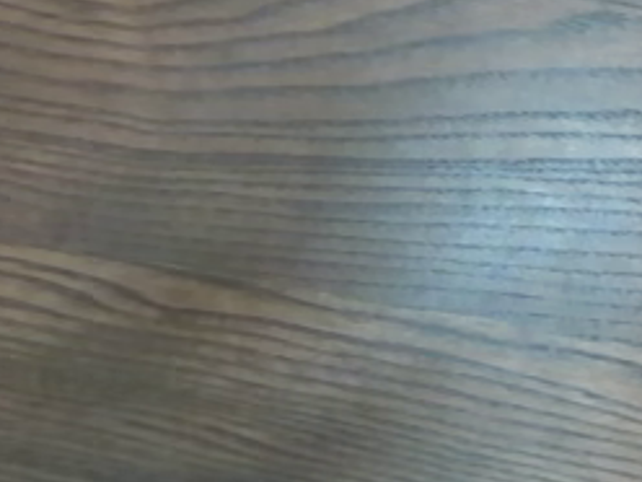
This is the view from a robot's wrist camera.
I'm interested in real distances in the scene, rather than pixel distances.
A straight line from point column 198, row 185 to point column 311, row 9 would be 7.4 centimetres long.
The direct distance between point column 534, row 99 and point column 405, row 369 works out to 10.8 centimetres.
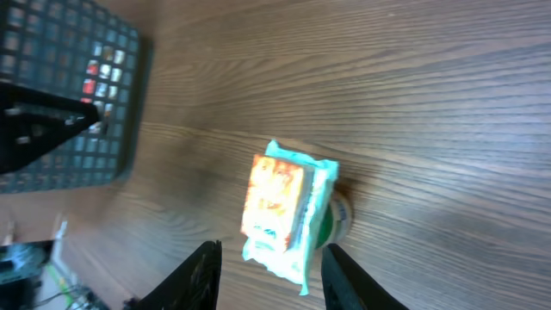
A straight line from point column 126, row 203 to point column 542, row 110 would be 70.3 centimetres long.
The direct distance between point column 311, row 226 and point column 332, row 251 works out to 16.9 centimetres.
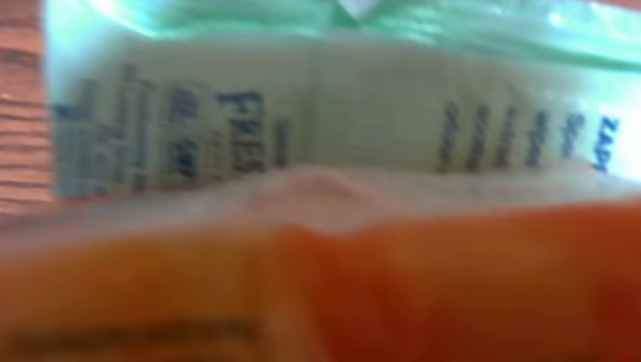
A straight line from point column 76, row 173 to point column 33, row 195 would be 12.6 centimetres long.
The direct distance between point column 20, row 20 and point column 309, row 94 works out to 14.6 centimetres.
